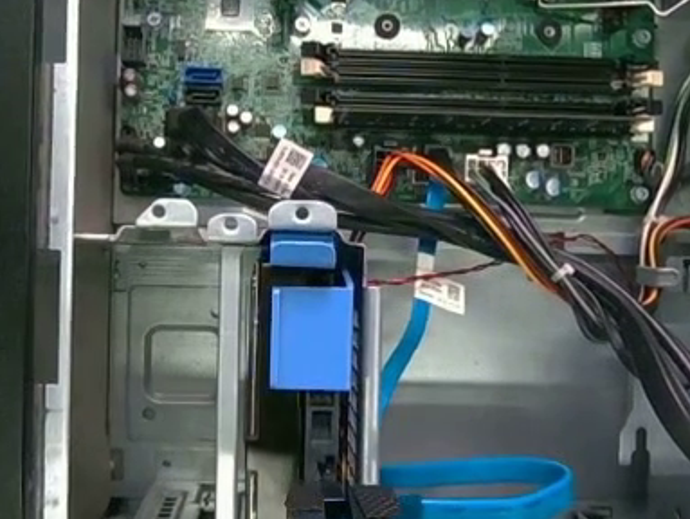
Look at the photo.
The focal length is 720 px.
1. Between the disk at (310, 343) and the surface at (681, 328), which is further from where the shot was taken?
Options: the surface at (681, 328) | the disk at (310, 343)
the surface at (681, 328)
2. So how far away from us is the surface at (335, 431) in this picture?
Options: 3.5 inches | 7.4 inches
7.4 inches
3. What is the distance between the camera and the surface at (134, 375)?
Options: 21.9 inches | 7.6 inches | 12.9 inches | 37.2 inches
12.9 inches
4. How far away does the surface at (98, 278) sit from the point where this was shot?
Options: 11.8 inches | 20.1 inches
11.8 inches
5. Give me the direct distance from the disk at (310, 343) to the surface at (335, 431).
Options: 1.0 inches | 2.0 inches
1.0 inches
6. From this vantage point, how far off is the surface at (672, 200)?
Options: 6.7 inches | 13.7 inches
13.7 inches
